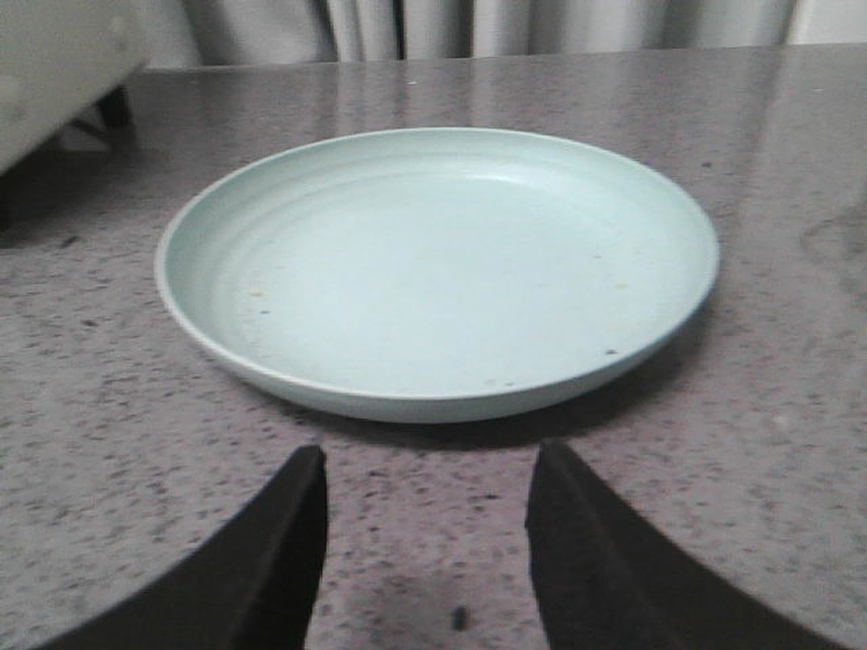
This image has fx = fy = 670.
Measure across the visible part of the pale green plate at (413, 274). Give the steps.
True size ≈ 18.0 cm
Edges: (156, 275), (714, 275)
Size in pixels = 714 - 156 = 558 px
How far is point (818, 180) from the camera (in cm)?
34.0
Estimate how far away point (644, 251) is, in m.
0.266
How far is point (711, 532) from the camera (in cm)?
16.8
